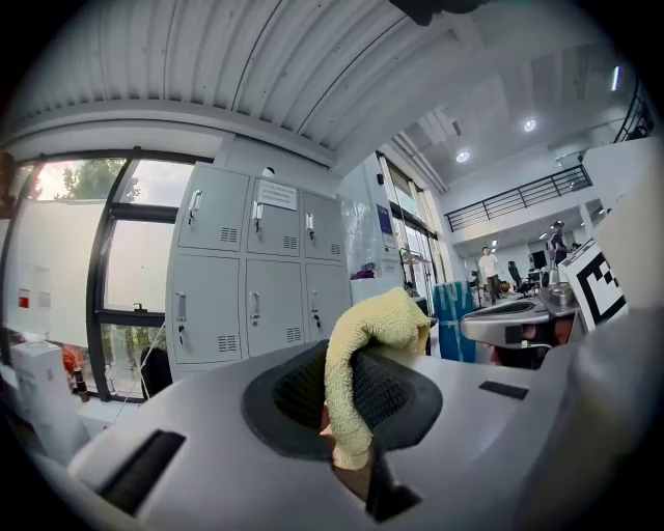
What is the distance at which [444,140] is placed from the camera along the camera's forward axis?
3483mm

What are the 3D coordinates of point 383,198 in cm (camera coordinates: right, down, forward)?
(82.7, -112.5, 245.8)

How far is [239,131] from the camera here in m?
1.072

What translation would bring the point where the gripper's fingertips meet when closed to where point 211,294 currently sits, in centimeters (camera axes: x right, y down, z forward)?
(-48.4, 5.8, 40.2)

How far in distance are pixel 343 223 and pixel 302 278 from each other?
0.568 metres

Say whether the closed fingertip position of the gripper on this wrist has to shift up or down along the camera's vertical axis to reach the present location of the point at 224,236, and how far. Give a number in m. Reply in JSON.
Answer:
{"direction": "up", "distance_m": 0.175}

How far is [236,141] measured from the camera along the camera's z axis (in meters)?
1.104

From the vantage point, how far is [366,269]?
116.1 cm

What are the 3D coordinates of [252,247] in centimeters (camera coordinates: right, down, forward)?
(-36.5, -8.1, 65.5)

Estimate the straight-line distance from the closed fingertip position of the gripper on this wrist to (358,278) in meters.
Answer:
0.936

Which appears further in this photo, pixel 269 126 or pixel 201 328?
pixel 269 126

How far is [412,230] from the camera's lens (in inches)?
143.59

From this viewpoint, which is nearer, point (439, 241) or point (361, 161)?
point (361, 161)

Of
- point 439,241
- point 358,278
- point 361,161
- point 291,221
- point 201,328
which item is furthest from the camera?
point 439,241

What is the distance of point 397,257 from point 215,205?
7.393 ft

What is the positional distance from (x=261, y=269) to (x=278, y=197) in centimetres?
40.4

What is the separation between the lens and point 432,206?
5284 mm

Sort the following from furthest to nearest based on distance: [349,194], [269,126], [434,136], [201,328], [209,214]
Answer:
[434,136]
[349,194]
[269,126]
[209,214]
[201,328]

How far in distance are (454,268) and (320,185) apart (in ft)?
18.475

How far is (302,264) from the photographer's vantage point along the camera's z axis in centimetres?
79.0

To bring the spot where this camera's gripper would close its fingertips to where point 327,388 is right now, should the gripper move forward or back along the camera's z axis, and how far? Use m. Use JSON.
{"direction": "back", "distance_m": 0.021}

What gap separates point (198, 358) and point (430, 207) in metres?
6.969

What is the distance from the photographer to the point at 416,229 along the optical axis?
3862 millimetres

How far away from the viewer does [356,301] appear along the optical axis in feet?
3.063

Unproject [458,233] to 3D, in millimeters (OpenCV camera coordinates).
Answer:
(4913, -1253, 5227)

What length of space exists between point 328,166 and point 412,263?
2.235 metres

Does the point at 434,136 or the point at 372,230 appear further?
the point at 434,136
